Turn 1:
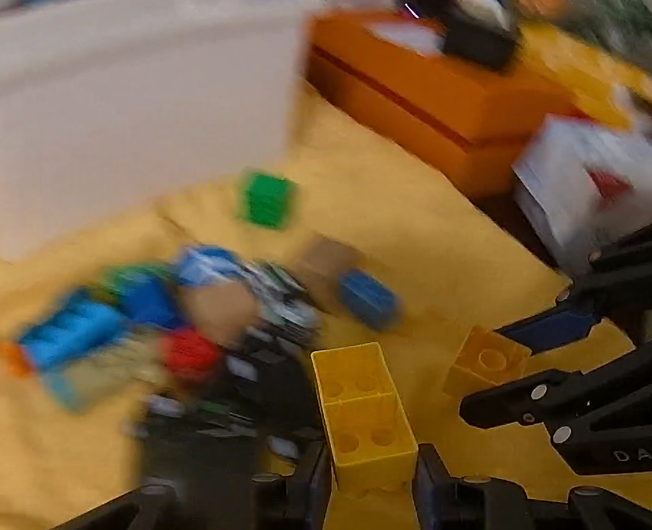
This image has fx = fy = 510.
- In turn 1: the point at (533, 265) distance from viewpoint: 31.3 centimeters
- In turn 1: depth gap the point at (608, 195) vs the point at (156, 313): 5.8 centimeters
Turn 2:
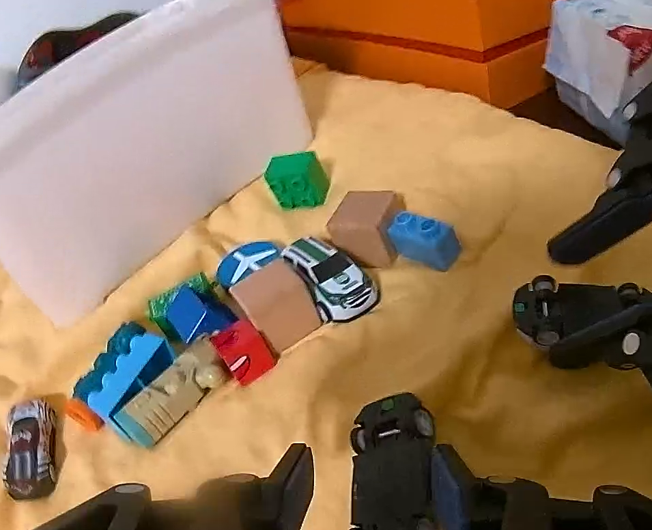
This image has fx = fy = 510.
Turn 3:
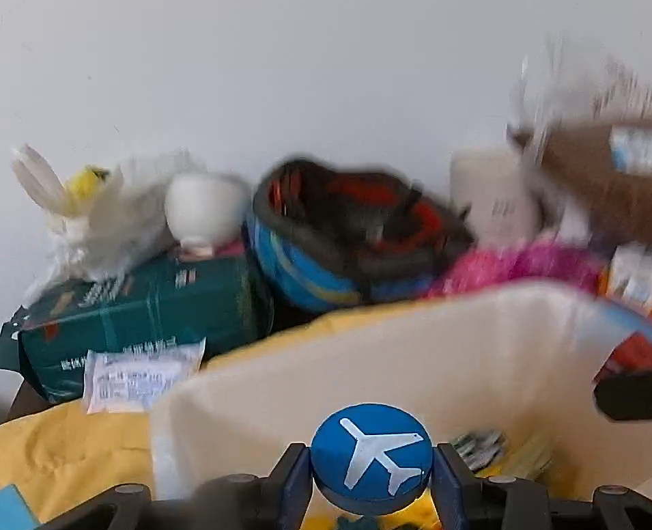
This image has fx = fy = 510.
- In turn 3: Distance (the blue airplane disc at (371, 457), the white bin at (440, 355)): 18.9 centimeters
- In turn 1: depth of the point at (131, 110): 28.2 centimeters
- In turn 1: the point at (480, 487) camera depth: 8.9 centimeters
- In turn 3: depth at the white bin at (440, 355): 30.1 centimeters
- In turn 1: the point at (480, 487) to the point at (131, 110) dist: 28.0 centimeters
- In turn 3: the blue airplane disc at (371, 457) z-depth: 12.2 centimeters
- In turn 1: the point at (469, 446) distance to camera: 21.3 centimeters
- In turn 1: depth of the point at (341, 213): 34.4 centimeters
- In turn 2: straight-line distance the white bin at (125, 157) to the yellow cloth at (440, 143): 19.4 centimeters
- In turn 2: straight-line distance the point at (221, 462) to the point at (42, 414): 11.9 centimeters
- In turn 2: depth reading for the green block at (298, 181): 29.8 centimeters
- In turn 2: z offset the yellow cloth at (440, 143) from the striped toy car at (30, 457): 10.5 centimeters
